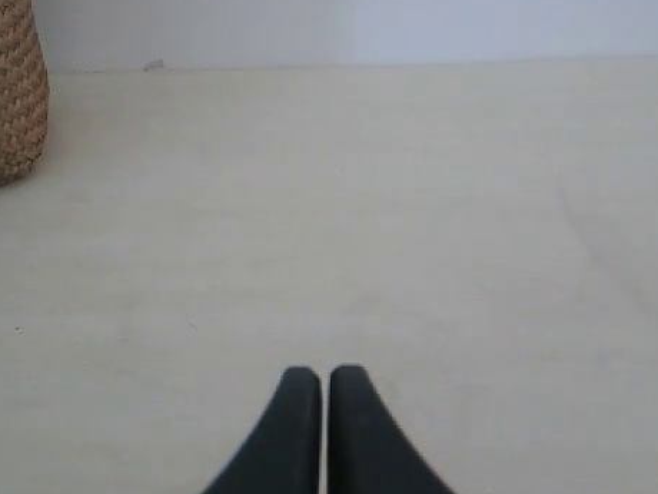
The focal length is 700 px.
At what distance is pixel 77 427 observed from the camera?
0.34 meters

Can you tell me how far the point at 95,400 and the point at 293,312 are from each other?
11.2cm

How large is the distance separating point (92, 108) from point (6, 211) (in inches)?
6.49

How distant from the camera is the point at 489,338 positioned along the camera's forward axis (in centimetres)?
37.2

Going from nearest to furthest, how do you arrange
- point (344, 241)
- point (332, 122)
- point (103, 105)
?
point (344, 241), point (332, 122), point (103, 105)

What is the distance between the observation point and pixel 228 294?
41.2 cm

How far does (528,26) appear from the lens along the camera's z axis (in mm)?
640

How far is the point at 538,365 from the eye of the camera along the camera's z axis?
1.166 feet

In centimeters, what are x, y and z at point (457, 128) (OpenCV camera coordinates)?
(10.3, -9.5, 56.2)

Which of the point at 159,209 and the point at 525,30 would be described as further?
the point at 525,30

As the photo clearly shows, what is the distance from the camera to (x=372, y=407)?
10.1 cm

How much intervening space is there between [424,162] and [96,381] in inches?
11.00

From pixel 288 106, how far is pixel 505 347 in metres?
0.33

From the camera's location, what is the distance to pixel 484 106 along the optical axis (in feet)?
1.94

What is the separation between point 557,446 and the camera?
31.7 cm

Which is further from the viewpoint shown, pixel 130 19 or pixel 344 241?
pixel 130 19

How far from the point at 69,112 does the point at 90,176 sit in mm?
124

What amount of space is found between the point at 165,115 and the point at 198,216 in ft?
0.55

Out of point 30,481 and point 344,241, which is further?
point 344,241

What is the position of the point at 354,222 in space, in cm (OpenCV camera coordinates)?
(1.6, -1.6, 46.3)

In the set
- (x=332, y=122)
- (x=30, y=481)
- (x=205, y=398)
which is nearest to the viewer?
(x=30, y=481)

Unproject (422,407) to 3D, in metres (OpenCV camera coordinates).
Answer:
(0.045, 0.076, 0.339)

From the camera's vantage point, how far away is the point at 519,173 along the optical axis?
50.0 cm
